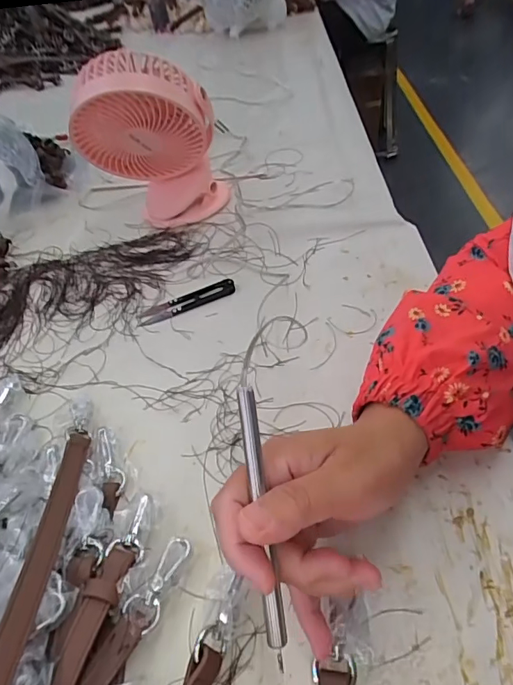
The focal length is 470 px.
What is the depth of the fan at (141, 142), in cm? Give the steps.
Opposite edges: (85, 65), (226, 204)
True size parallel to the image plane ≈ 22.0 cm
Size in the image = √((226 − 85)² + (204 − 65)²) = 198 px
Depth = focal length × true size / size in the image = 470 × 22.0 / 198 = 52.2 cm
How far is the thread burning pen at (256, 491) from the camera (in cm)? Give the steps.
Opposite edges: (245, 386), (282, 672)
True size parallel to the image plane ≈ 14.1 cm
Size in the image = √((282 − 245)² + (672 − 386)²) = 288 px
Depth = focal length × true size / size in the image = 470 × 14.1 / 288 = 23.0 cm
